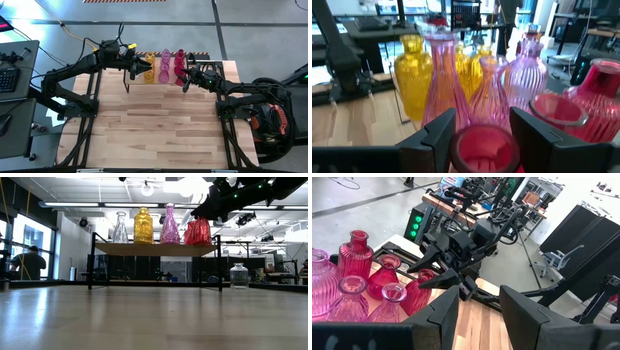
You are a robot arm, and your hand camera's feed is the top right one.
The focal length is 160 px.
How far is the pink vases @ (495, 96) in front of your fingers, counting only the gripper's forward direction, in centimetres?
About 8.6 cm
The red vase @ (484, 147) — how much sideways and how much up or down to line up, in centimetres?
Left: 0.2 cm / down: 0.9 cm
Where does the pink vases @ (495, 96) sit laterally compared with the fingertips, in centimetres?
Right: 2.2 cm
